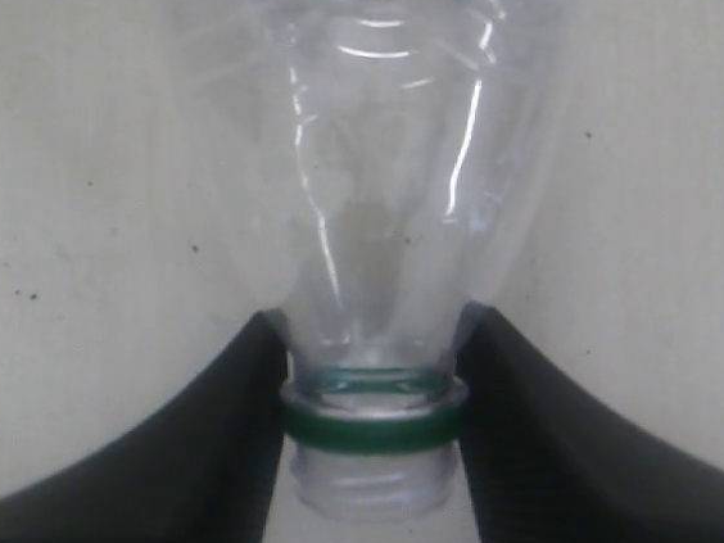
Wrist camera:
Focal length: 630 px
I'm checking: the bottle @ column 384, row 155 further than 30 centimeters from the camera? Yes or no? no
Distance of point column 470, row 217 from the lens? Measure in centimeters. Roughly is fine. 14 centimeters
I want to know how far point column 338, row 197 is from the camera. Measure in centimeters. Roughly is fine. 14 centimeters
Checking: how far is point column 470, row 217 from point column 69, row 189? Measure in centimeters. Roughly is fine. 9 centimeters
